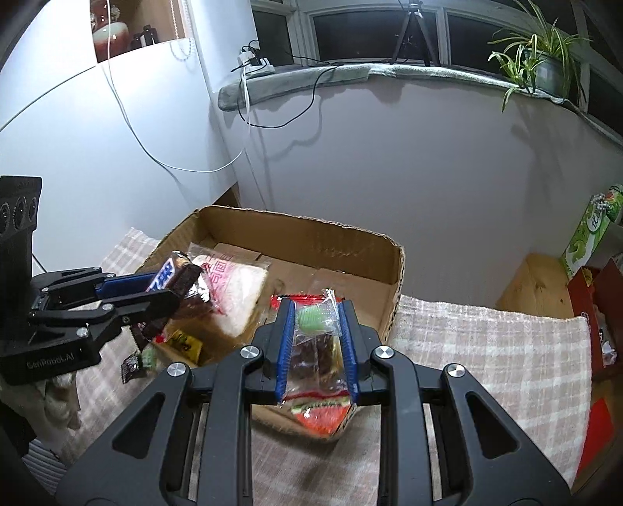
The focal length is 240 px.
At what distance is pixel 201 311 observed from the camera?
0.190 meters

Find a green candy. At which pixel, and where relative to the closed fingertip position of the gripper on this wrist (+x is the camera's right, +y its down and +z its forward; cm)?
(312, 319), offset (-0.2, 0.4, -0.1)

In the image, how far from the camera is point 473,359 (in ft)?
0.536

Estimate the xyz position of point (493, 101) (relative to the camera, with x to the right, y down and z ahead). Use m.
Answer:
(0.377, -0.302, 0.323)

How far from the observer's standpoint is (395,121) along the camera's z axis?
459 millimetres

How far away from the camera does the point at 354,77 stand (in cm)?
41.7

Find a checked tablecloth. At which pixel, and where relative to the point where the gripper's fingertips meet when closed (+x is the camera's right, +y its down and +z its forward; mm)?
(487, 350), offset (162, 61, 35)

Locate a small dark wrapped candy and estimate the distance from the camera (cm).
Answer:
(134, 364), 18.8 cm

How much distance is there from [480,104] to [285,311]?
0.542 metres

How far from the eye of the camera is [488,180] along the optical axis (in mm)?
444

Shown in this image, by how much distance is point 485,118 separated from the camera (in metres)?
0.358

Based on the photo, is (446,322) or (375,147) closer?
(446,322)

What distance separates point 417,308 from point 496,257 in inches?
22.39

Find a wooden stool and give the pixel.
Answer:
(537,288)

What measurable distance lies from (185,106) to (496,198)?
0.843m

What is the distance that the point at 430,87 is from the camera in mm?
372

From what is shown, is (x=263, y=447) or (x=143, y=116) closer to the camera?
(x=263, y=447)

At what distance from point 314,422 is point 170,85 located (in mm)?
711

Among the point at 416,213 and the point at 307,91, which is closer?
the point at 307,91

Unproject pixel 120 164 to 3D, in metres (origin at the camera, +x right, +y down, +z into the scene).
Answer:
(-0.428, -0.182, 0.380)

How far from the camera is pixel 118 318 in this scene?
96 millimetres
